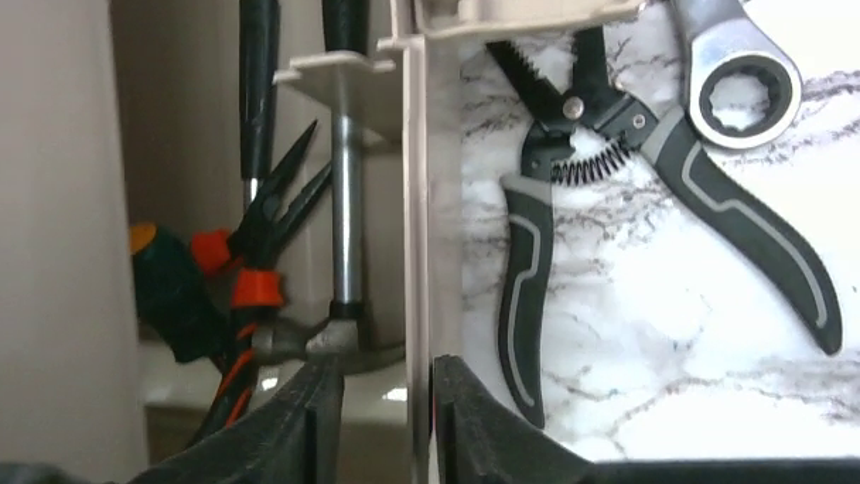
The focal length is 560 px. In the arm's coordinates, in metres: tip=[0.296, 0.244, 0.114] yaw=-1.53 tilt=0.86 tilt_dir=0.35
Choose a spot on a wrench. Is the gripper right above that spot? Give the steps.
Wrench: at (726, 45)
Going straight down, the gripper lands at: (471, 328)
Gap right in the image ≈ 0.094 m
Gap up in the image ≈ 0.103 m
Image right, in the arm's axes = (cos(yaw), sin(yaw)) = (cos(-1.53), sin(-1.53)) = (0.041, -0.999)
Image up, in the arm's axes = (-sin(yaw), cos(yaw)) = (0.999, 0.041)
Move = gap right × image right + gap up × image up = 0.094 × (0.041, -0.999) + 0.103 × (0.999, 0.041) = (0.107, -0.090) m
New position = tip + move = (0.296, 0.244) + (0.107, -0.090) = (0.403, 0.154) m
Distance to move = √(0.107² + (-0.090)²) = 0.140 m
Lined up (within 0.02 m)? 0.140 ≥ 0.02, so no
